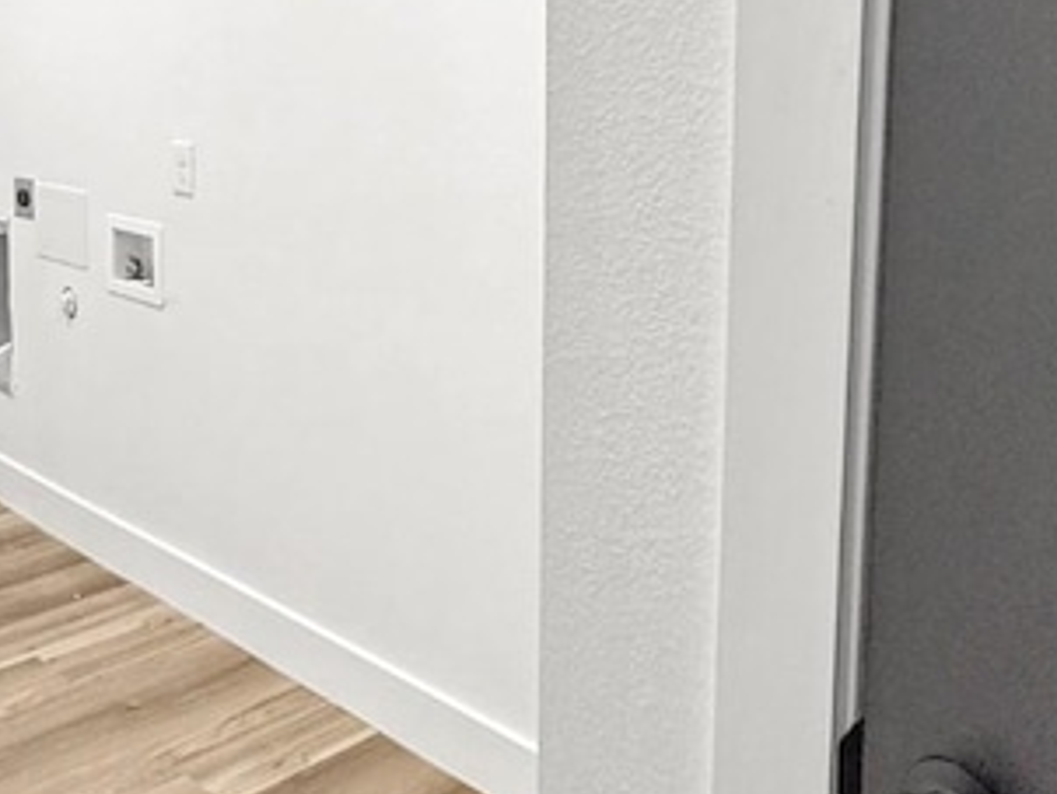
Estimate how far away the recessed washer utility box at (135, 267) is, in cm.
352.8
